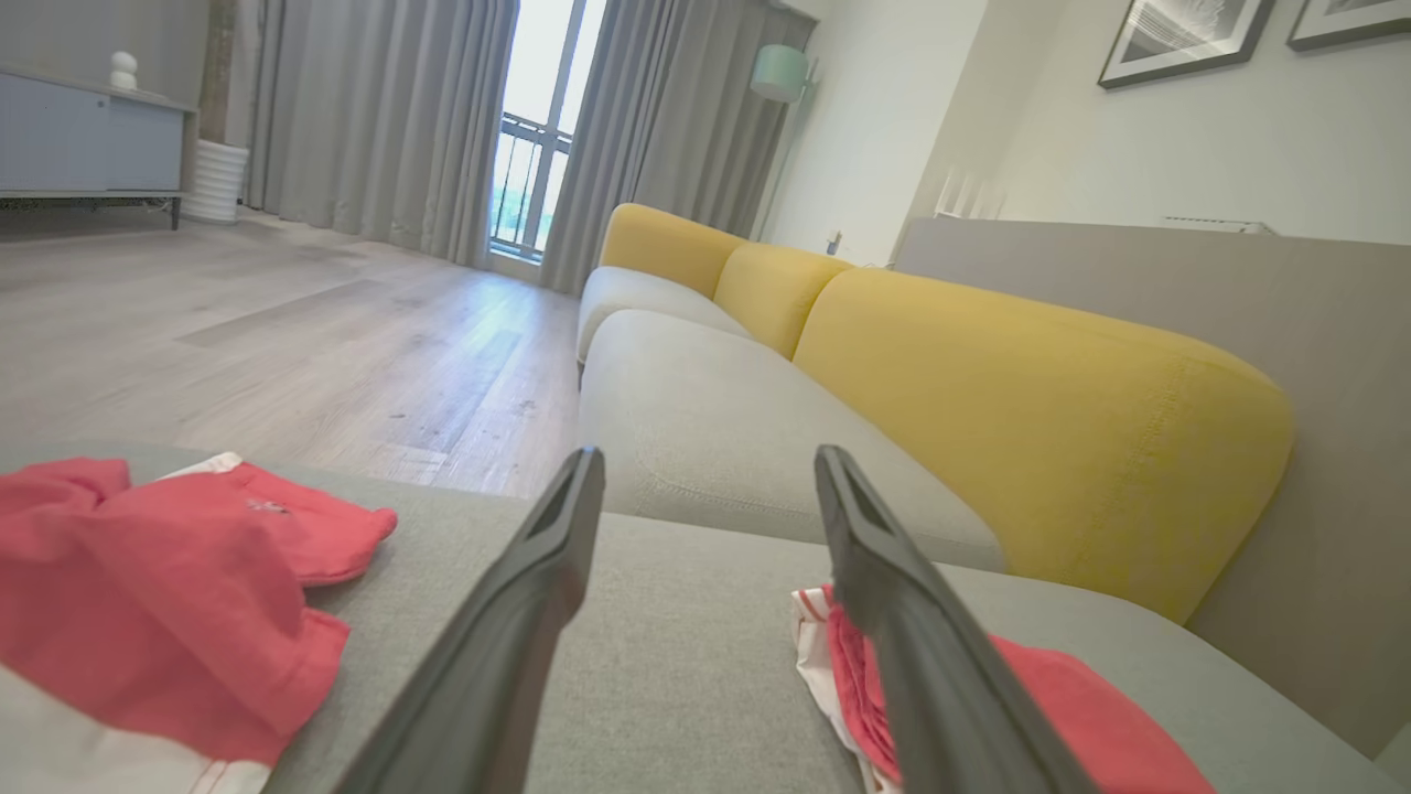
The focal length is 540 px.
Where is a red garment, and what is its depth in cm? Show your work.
Position in the image: (159, 624)
Endpoints: (123, 728), (206, 473)
Size in the image = √((206 − 123)² + (728 − 473)²) = 268 px
Actual size ≈ 8.8 cm
Depth = focal length × actual size / size in the image = 540 × 8.8 / 268 = 17.7 cm
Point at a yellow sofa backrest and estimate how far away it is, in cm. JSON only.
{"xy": [1095, 426], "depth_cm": 72.2}
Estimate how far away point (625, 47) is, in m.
3.189
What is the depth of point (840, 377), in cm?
141.5
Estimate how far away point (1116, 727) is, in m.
0.303
